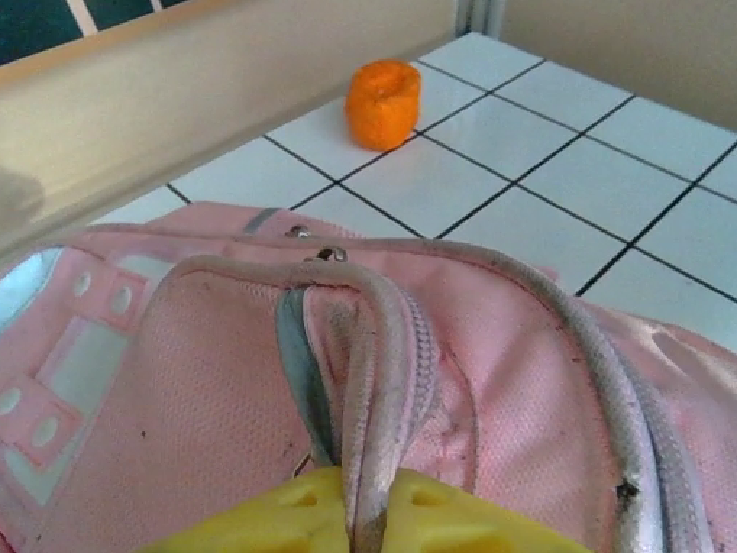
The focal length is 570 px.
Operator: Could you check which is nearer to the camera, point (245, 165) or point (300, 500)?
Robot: point (300, 500)
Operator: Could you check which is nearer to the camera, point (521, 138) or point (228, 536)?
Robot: point (228, 536)
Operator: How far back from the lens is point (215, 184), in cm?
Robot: ~46.2cm
